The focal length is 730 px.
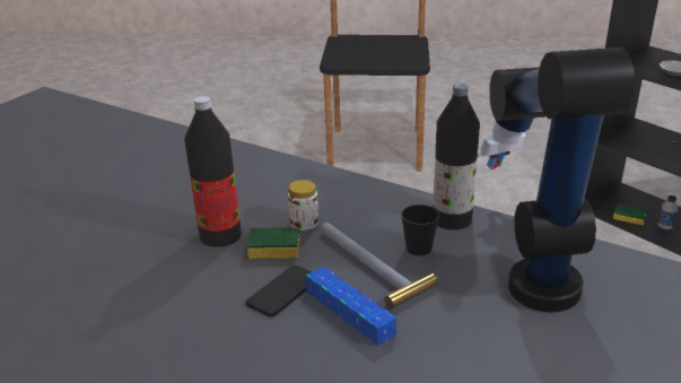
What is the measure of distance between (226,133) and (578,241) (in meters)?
0.694

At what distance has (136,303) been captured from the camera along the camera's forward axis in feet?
4.520

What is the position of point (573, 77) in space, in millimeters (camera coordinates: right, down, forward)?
(345, -169, 1077)

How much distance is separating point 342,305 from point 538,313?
1.173ft

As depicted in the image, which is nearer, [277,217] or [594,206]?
[277,217]

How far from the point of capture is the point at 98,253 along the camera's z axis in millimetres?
1524

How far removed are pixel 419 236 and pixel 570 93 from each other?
1.566ft

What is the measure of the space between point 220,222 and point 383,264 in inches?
13.70

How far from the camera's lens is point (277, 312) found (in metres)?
1.332

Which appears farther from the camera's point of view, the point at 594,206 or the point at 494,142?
the point at 594,206

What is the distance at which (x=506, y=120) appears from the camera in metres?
1.502

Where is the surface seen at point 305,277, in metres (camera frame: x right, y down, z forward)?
(-0.068, 0.167, 1.418)

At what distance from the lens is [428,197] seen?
168.5 cm

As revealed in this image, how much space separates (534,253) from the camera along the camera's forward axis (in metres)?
1.263

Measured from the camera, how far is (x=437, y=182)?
1530mm

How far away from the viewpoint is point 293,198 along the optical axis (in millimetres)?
1539
